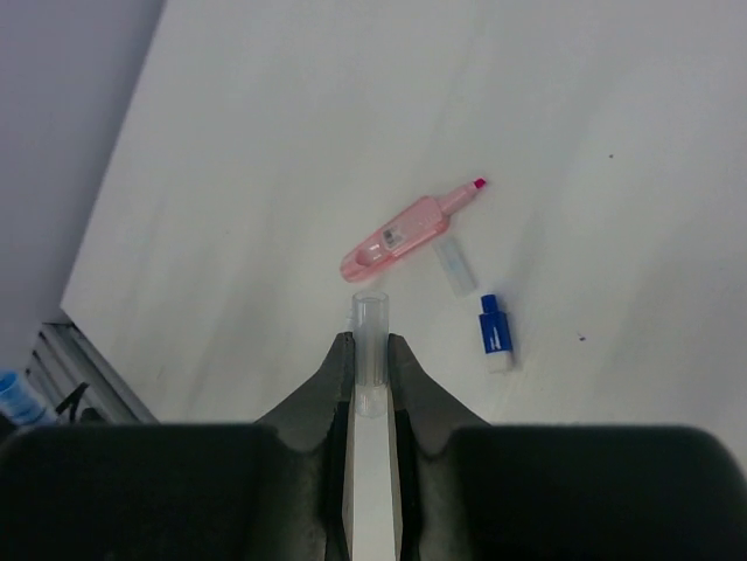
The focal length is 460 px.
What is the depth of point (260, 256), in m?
0.394
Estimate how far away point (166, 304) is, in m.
0.469
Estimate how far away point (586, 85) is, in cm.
25.7
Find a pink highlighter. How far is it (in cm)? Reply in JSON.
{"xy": [424, 221], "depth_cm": 29.0}
